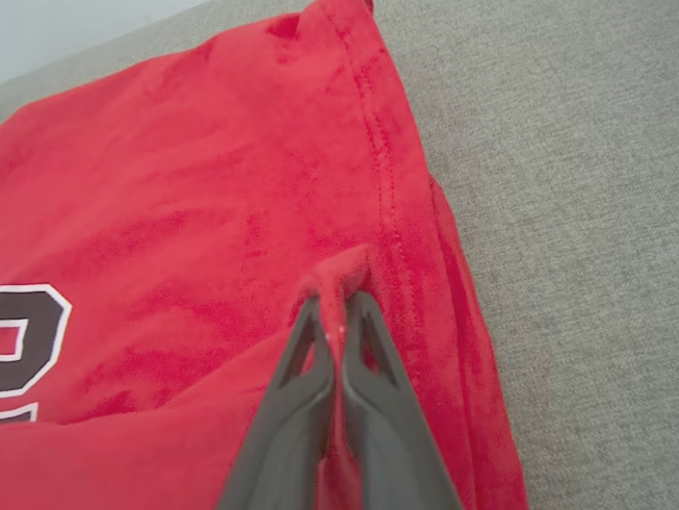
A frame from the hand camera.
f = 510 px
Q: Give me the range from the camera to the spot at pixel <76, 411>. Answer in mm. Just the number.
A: 169
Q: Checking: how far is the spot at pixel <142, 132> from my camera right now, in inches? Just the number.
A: 10
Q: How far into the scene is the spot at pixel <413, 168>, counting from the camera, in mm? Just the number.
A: 168
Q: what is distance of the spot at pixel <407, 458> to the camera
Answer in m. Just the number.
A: 0.06
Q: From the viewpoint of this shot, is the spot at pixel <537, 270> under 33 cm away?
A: Yes
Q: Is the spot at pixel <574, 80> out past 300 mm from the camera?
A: No
